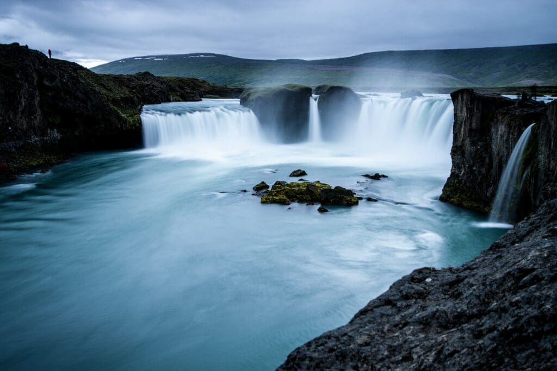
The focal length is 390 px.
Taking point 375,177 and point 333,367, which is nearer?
point 333,367

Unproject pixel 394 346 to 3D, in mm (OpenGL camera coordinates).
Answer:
(1106, -1541, -3732)

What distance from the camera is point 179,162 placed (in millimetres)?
29328

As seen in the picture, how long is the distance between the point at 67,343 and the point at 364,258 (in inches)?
327

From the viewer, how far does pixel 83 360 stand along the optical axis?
24.9 feet

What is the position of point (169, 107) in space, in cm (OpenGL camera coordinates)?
(-1167, 843, -4197)

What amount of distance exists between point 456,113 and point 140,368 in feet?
53.6

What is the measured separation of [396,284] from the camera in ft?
16.1

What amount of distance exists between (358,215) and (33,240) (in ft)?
40.6

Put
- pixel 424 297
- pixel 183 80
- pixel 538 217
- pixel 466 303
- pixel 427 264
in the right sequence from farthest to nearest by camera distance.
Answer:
pixel 183 80 → pixel 427 264 → pixel 538 217 → pixel 424 297 → pixel 466 303

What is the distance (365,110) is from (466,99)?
2457 centimetres

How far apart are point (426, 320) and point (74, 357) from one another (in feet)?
23.0

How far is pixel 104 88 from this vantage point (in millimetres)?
36188

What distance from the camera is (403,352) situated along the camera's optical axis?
360 centimetres

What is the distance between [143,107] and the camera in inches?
1577

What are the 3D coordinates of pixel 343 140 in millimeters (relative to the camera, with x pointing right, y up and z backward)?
(6566, 4561, -39406)

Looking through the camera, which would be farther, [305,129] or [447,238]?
[305,129]

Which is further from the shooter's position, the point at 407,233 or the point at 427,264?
the point at 407,233

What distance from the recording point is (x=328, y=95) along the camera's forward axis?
1551 inches

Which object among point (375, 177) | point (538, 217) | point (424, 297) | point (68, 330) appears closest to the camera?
point (424, 297)

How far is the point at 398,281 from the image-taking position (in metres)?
5.01

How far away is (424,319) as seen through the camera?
3.89 m

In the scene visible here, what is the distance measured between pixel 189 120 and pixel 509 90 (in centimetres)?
6995
